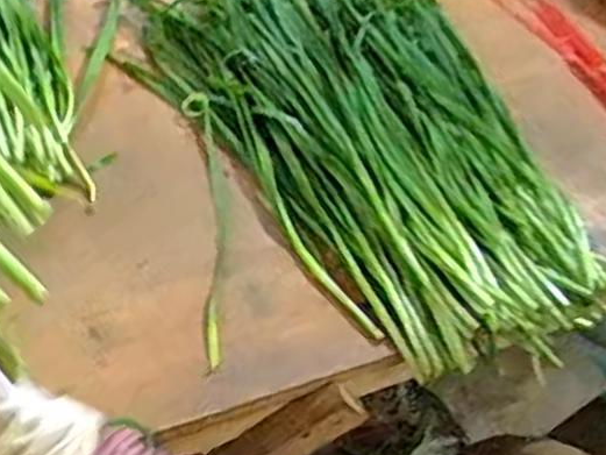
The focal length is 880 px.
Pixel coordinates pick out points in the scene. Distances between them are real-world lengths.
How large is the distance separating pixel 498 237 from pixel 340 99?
6.47 inches

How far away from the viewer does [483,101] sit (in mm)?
634

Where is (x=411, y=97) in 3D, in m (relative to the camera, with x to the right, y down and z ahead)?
(0.077, -0.093, 0.630)

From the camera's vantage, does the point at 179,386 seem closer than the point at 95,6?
Yes

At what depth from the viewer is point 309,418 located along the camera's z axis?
0.496 m

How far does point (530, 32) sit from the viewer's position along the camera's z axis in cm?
74.9

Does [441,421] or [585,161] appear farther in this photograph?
[441,421]

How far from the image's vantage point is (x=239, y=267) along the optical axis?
0.559 m

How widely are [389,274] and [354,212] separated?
0.169ft

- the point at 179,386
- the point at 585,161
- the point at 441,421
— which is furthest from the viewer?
the point at 441,421

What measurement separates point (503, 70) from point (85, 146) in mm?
386

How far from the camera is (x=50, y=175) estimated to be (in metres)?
0.577

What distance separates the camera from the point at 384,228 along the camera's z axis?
1.785ft

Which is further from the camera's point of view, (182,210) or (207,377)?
(182,210)

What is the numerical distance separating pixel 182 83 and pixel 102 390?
0.276 metres

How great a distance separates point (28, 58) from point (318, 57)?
21.7 centimetres

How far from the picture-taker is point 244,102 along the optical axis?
645 millimetres

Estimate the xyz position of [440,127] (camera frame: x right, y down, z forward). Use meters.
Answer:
(0.093, -0.068, 0.600)

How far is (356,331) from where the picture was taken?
0.525m

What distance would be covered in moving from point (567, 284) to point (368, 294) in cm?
11.6

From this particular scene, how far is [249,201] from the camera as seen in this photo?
0.597 metres

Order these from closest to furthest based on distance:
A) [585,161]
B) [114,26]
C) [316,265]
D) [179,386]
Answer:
[179,386]
[316,265]
[585,161]
[114,26]

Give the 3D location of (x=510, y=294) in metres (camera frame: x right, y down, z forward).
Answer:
(0.115, 0.037, 0.491)
